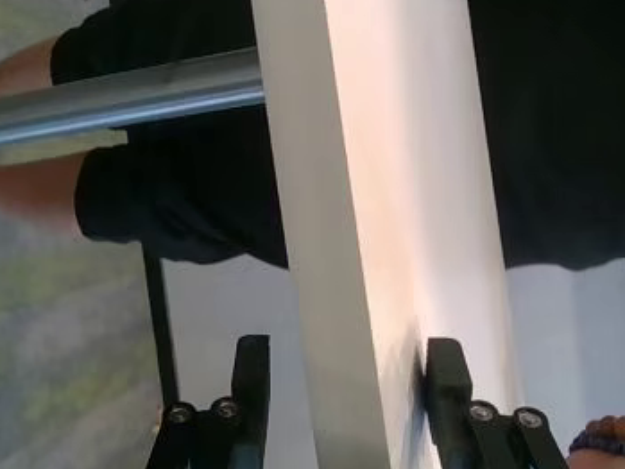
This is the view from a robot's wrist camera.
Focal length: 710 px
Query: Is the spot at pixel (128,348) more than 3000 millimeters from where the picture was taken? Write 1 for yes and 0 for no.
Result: 0
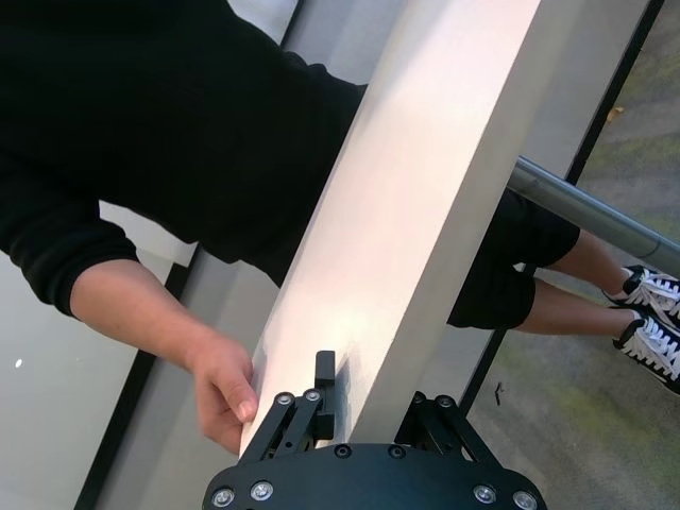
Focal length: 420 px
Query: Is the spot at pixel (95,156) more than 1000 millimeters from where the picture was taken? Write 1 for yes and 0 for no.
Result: 0
